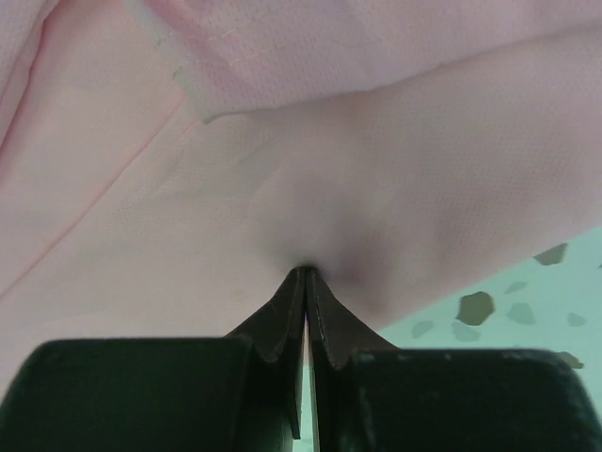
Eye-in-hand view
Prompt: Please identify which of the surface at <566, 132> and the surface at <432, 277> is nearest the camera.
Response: That would be the surface at <566, 132>.

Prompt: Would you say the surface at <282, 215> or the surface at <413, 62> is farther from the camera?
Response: The surface at <282, 215> is the more distant one.

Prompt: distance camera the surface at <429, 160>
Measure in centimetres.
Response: I'd say 12.3 centimeters.

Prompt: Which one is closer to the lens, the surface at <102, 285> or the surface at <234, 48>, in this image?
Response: That's the surface at <234, 48>.

